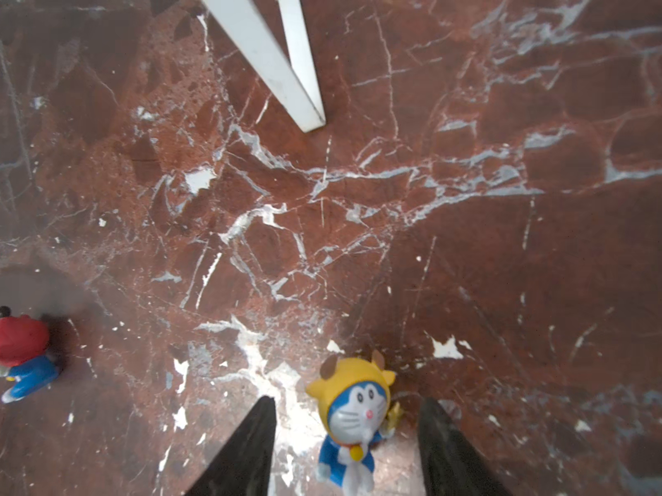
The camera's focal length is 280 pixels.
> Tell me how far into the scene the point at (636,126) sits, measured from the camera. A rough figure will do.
10 centimetres
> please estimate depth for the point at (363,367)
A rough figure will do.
11 centimetres
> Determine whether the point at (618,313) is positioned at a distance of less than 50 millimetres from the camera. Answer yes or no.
No
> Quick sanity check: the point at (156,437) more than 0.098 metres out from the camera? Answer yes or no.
Yes
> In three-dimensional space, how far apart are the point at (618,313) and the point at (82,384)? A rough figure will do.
28 centimetres
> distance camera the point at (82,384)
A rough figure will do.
18 centimetres
